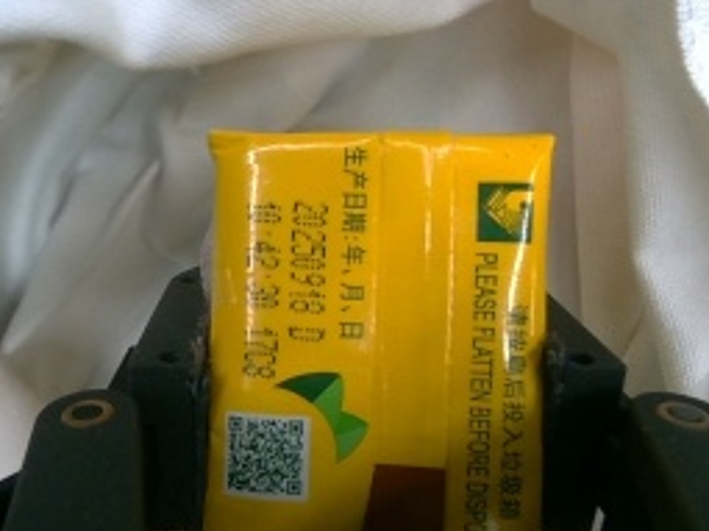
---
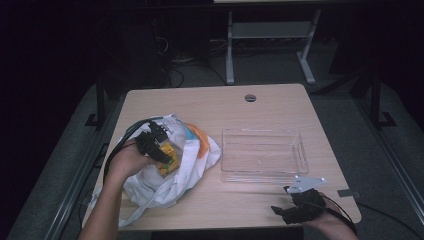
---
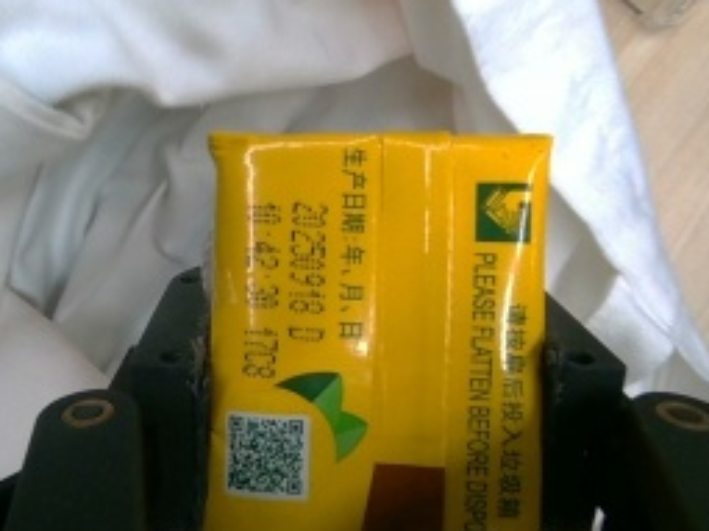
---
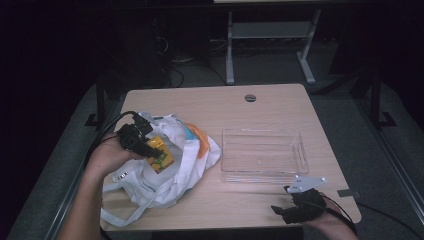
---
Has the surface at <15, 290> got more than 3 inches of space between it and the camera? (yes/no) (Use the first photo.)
Yes.
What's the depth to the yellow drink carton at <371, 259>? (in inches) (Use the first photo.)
2.8 inches.
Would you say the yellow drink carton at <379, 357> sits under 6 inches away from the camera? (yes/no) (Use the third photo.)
Yes.
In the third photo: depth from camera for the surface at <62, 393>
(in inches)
7.0 inches.
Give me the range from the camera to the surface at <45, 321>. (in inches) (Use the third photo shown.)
7.4 inches.
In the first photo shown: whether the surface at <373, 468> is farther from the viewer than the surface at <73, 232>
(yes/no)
No.
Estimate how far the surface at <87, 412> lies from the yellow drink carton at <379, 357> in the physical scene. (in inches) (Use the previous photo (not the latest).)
1.4 inches.
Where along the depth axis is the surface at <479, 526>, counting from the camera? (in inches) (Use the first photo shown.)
2.9 inches.
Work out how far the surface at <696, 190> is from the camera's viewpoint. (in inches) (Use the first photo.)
4.4 inches.
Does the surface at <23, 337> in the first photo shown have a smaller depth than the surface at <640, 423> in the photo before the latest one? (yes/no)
No.
